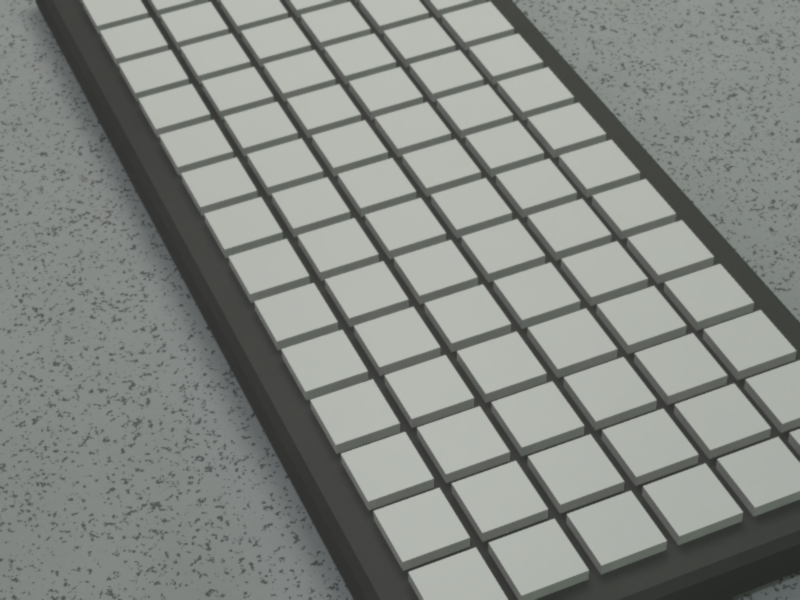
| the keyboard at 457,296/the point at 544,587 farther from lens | the keyboard at 457,296 |
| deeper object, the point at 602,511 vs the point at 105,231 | the point at 105,231 |
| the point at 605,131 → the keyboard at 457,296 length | 8.2 cm |
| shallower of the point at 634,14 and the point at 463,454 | the point at 463,454 |
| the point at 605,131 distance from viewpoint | 50.8 cm |
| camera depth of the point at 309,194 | 48.7 cm |
